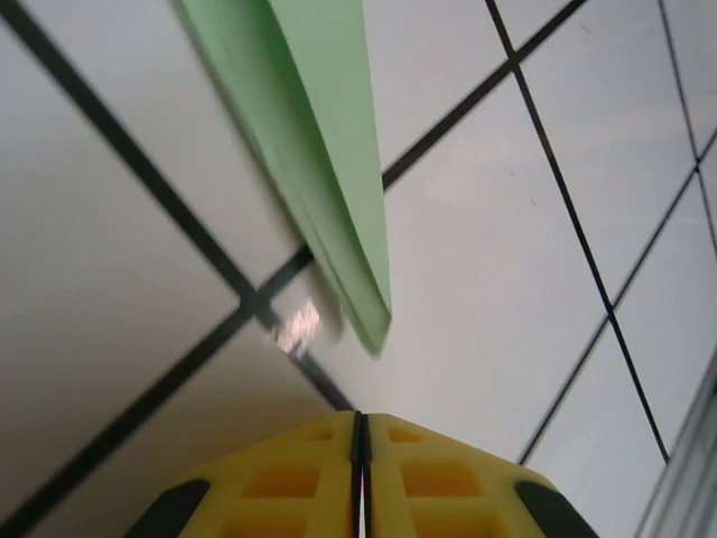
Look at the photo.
If I drew a straight line from the surface at (493, 314) to the surface at (536, 344), how long would it be?
about 0.024 m

What's the straight distance from the surface at (539, 201) over to the surface at (70, 444)?
about 0.131 m

which one closer to camera, the surface at (448, 271) or the surface at (70, 444)?
the surface at (70, 444)

Can you tell how much farther the camera is from the surface at (536, 344) than from the surface at (64, 223)?
about 0.073 m

As seen in the photo, which lies farther from the camera: the surface at (292, 104) or the surface at (493, 314)?
the surface at (493, 314)

The surface at (539, 201) — depth?
about 0.136 m

dist the surface at (292, 104) to the surface at (448, 271)?
about 0.057 m

